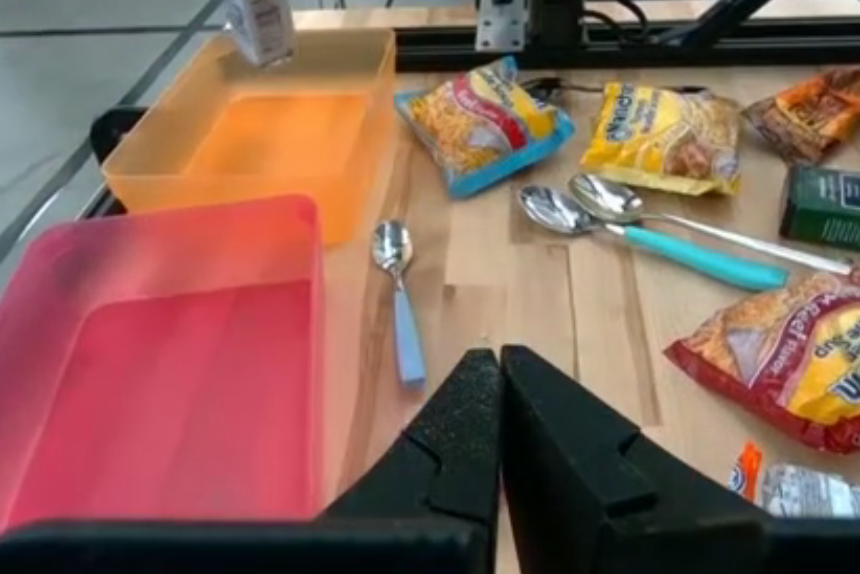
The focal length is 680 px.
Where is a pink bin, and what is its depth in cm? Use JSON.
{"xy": [130, 413], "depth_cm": 40.8}
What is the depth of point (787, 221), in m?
0.477
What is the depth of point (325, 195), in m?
0.488
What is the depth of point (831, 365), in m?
0.347
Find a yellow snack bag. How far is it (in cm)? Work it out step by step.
Location: (666, 130)
Opposite edges: (595, 133), (735, 146)
Size in the image = sqrt((735 - 595)^2 + (146 - 133)^2) = 141 px
True size ≈ 10.6 cm
Depth = focal length * true size / size in the image = 680 * 10.6 / 141 = 51.1 cm
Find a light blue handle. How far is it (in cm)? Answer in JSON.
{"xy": [745, 273], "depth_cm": 44.1}
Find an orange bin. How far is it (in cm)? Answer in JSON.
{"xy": [252, 133], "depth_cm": 65.2}
